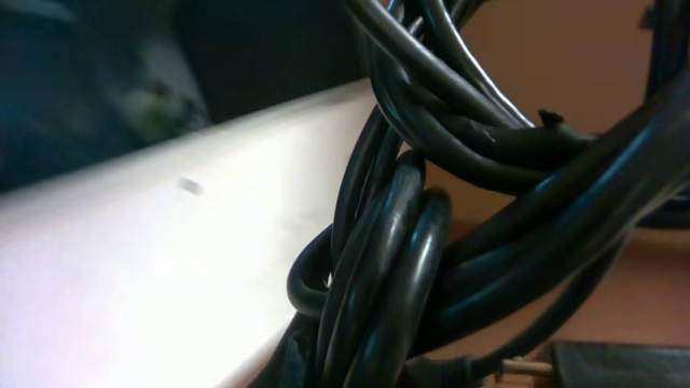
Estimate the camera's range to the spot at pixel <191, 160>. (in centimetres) 52.4 centimetres.
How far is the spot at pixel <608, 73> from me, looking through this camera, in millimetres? 602 millimetres.
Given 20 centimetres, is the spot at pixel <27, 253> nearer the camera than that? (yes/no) No.
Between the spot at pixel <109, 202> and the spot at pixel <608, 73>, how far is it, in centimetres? 80.6 centimetres.
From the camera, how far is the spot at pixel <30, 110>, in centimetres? 42.1 centimetres.
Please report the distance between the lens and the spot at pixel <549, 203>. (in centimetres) 6.8 centimetres.
